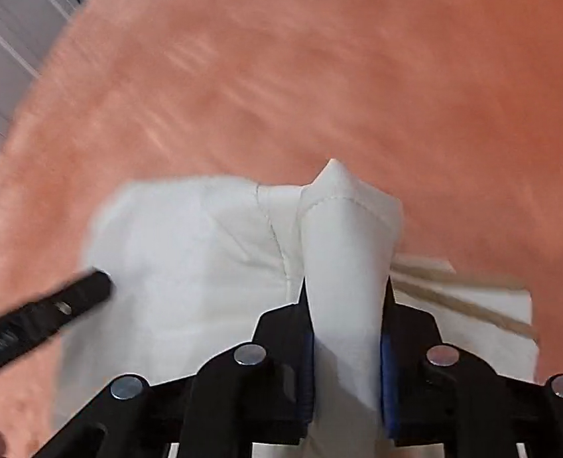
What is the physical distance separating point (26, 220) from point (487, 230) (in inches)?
23.75

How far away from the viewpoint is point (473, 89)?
0.913 ft

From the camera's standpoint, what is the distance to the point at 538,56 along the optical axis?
0.259 meters

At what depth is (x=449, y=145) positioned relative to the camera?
27.0 cm

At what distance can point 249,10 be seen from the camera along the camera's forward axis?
488 mm

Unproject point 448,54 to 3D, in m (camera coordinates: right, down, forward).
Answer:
(0.140, -0.146, 0.304)

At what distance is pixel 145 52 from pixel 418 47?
17.50 inches

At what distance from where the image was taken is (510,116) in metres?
0.254

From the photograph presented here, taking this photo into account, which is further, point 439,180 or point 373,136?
point 373,136

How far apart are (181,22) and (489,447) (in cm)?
65.9

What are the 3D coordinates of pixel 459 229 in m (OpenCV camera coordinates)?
(0.112, 0.003, 0.242)

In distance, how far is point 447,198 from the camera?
0.255 m

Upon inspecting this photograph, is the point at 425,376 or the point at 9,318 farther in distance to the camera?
the point at 9,318

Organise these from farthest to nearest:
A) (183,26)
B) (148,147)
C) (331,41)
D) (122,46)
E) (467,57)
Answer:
(122,46), (183,26), (148,147), (331,41), (467,57)

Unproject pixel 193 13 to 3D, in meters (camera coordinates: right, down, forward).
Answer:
(-0.149, -0.327, 0.568)

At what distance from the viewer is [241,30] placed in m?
0.472

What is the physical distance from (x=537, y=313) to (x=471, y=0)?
29.9 cm

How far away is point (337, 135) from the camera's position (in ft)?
1.061

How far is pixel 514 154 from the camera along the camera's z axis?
24.2cm

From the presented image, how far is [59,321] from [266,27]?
0.413 m

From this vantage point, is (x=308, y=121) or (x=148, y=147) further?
(x=148, y=147)

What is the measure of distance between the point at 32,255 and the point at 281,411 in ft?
1.766

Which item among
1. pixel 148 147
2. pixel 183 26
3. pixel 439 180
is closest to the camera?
pixel 439 180
